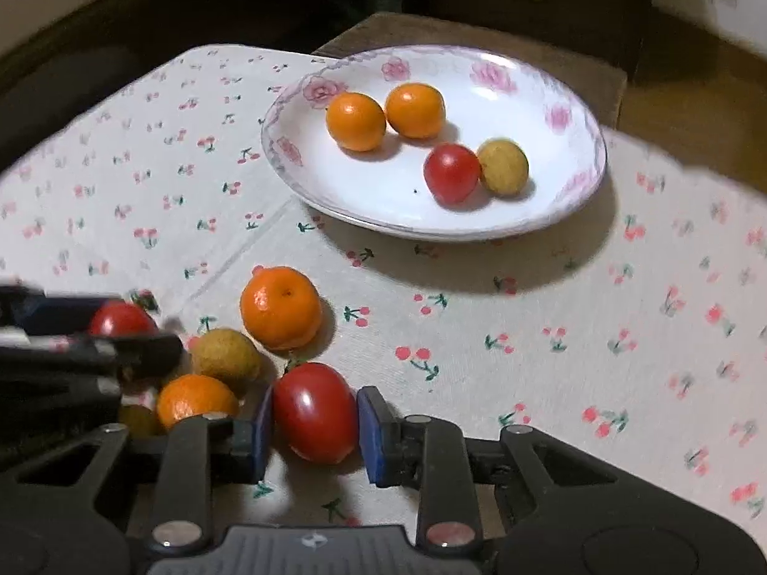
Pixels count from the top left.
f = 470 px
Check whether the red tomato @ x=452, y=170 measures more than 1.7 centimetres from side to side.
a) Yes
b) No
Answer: a) Yes
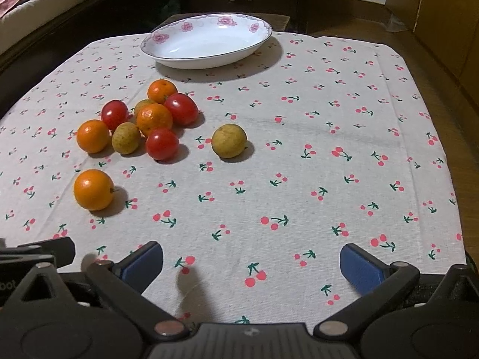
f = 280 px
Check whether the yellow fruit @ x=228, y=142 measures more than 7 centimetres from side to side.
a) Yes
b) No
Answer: b) No
